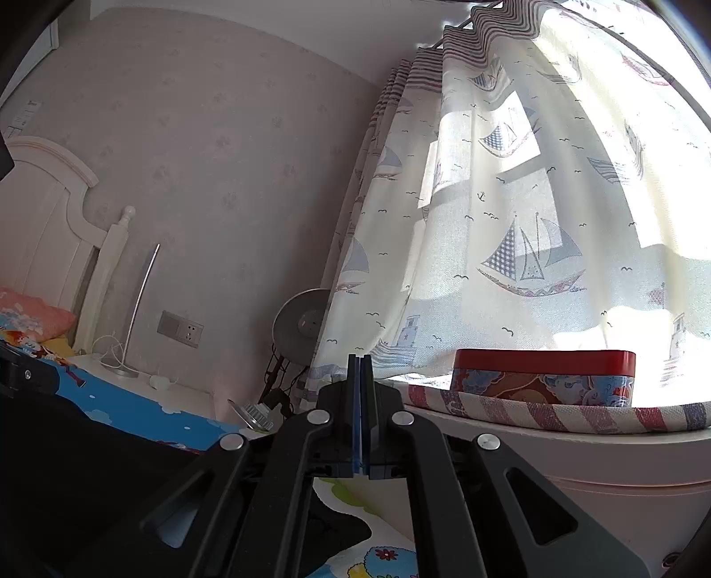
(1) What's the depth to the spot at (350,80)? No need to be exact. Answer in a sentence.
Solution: The spot at (350,80) has a depth from the camera of 145 cm.
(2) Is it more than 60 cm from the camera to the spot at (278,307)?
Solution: yes
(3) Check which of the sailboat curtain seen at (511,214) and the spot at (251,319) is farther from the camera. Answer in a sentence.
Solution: Depth comparison of the sailboat curtain seen at (511,214) and the spot at (251,319): the farther is the spot at (251,319).
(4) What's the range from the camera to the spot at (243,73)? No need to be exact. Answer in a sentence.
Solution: By my estimate, the spot at (243,73) is 106 cm from the camera.
